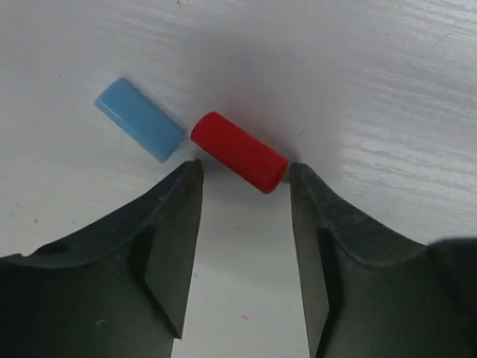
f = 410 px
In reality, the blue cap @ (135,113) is 1.3 centimetres wide.
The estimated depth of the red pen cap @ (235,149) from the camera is 14.1 centimetres.
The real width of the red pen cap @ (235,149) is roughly 1.3 centimetres.
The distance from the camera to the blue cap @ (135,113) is 13.8 centimetres.
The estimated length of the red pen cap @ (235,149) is 3.4 centimetres.
